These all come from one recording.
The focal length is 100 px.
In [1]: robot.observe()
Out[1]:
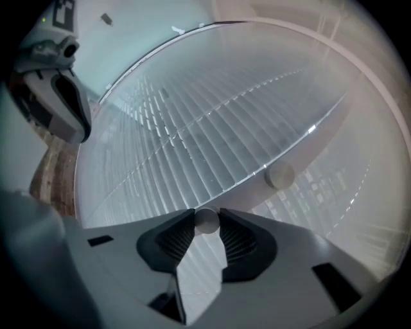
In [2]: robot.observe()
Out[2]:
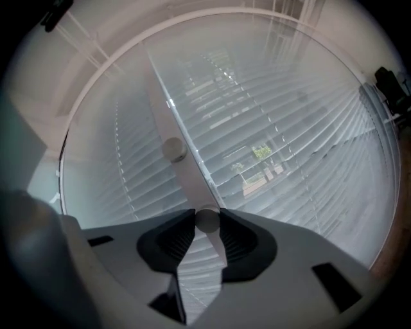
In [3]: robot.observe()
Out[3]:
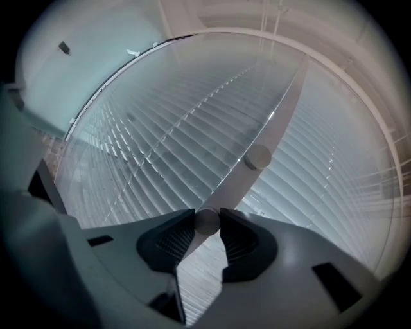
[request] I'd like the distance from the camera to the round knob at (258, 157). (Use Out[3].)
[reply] The depth is 10.8 cm.
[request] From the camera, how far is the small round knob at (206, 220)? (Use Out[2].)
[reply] Estimated at 10.2 cm.
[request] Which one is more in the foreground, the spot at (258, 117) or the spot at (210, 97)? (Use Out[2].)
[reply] The spot at (258, 117) is closest.
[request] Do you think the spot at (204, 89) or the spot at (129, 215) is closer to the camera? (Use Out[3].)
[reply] It's the spot at (129, 215).
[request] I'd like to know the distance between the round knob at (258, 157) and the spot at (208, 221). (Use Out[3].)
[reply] Estimated: 9.5 cm.
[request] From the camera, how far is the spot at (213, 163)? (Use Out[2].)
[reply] Maybe 15.5 cm.
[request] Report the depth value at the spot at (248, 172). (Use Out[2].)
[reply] Roughly 14.4 cm.
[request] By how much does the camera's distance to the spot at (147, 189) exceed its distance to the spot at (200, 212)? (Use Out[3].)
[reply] by 6.8 cm
